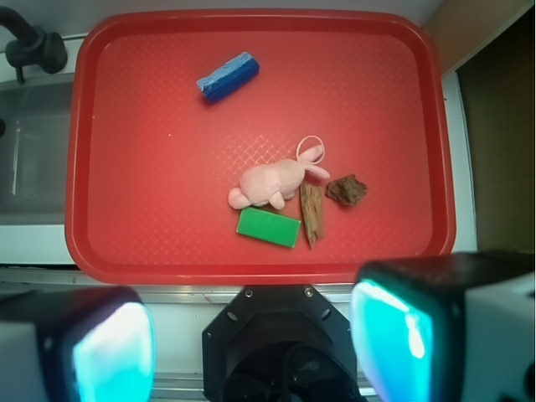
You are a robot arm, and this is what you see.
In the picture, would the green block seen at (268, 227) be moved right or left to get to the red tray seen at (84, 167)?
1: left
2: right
1
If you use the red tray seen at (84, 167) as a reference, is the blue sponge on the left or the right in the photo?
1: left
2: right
2
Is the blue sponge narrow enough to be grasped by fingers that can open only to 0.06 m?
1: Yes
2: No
1
